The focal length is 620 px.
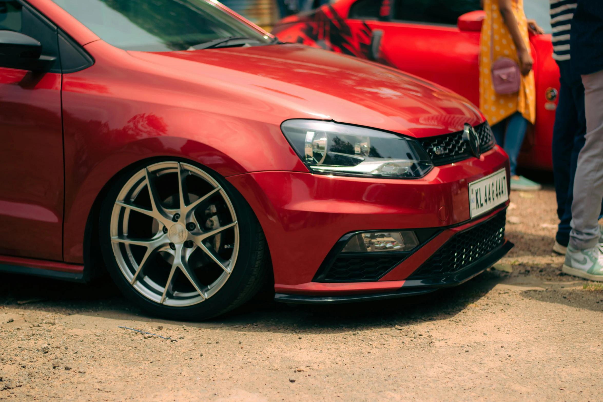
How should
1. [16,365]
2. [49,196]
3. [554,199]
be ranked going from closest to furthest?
[16,365], [49,196], [554,199]

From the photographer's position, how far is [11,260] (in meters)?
2.75

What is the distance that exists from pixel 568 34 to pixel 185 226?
2.15 metres

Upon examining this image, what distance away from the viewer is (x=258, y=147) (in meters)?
2.31

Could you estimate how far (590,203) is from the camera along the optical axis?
121 inches

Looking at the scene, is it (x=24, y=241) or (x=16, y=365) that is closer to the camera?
(x=16, y=365)

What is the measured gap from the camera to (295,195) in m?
2.28

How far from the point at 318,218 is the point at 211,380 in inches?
26.9

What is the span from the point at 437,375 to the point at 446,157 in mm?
888

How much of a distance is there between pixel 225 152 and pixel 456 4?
3503 millimetres

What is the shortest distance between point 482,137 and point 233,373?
1.60 m

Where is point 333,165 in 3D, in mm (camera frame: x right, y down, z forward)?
(119, -133, 2305)

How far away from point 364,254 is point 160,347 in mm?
857

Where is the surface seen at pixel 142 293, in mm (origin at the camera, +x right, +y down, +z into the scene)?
(-674, 391, 2611)

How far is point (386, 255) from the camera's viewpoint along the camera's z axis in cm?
241

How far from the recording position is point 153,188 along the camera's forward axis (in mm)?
2512

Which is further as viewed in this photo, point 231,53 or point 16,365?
point 231,53

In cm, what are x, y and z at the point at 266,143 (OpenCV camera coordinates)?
(-13, -22, 231)

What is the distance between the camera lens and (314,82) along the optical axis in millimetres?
2598

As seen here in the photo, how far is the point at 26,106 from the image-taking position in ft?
8.41

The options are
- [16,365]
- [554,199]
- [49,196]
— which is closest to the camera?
[16,365]

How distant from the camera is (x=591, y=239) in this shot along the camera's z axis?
3.09 metres
